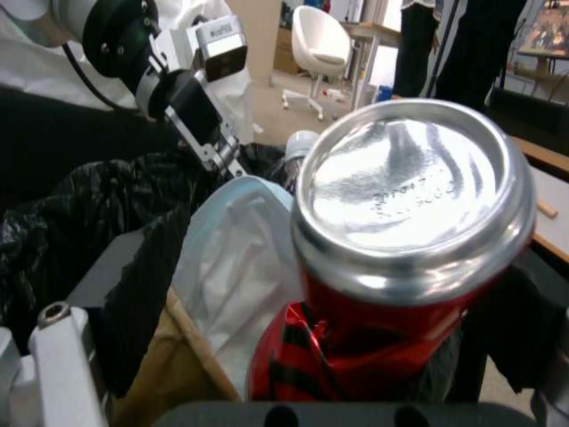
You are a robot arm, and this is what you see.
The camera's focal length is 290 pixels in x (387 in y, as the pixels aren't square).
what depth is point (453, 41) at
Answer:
90 in.
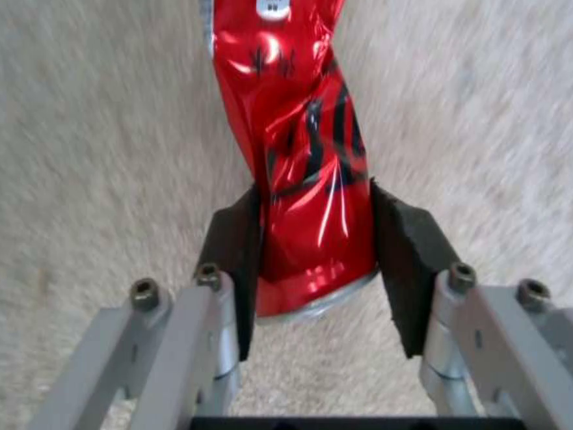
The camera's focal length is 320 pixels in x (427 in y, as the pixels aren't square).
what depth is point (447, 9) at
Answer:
8 in.
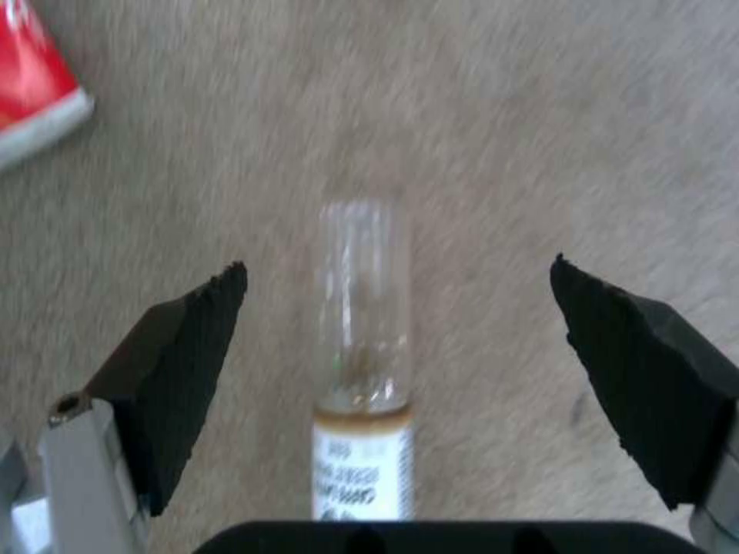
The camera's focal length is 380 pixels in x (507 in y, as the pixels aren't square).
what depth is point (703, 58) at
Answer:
10 in.
